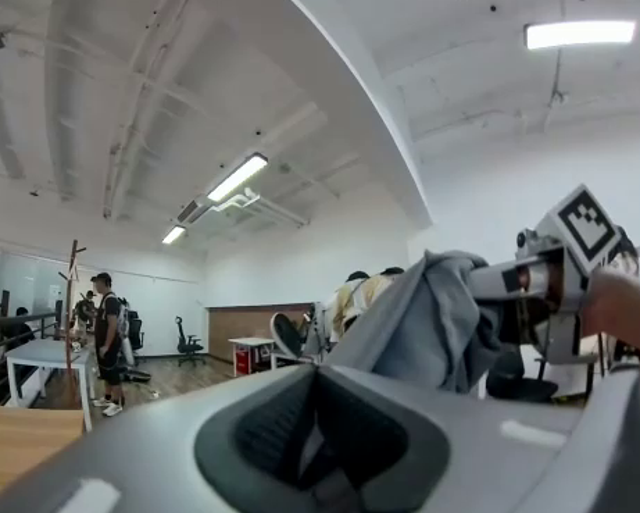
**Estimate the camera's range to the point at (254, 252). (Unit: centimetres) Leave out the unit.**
451.5

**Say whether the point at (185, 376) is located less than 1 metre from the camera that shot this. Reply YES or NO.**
NO

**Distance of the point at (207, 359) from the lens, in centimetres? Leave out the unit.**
474.5

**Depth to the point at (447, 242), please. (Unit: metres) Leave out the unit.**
2.342

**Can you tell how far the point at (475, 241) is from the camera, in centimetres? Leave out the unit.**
215.8

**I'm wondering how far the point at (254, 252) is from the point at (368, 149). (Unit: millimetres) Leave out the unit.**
3799

